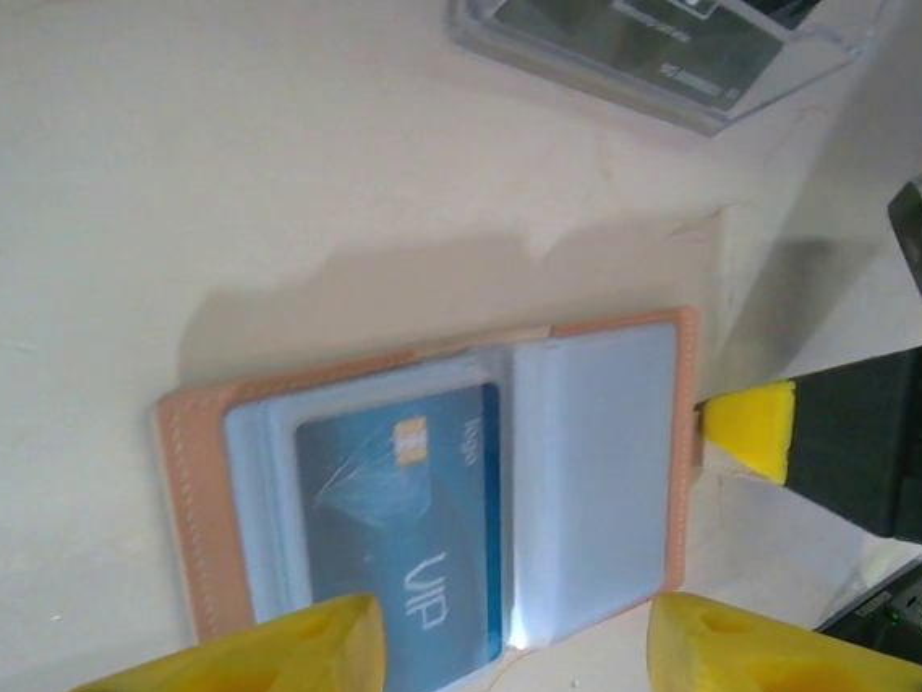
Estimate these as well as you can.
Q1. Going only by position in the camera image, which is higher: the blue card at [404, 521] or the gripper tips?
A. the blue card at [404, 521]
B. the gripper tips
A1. A

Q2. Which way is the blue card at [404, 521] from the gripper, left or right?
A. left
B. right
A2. A

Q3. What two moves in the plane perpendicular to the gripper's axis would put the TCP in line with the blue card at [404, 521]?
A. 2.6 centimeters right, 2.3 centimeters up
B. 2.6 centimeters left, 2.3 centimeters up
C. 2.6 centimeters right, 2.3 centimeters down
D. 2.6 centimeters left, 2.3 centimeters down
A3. D

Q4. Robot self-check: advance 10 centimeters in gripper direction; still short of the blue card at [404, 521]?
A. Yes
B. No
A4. B

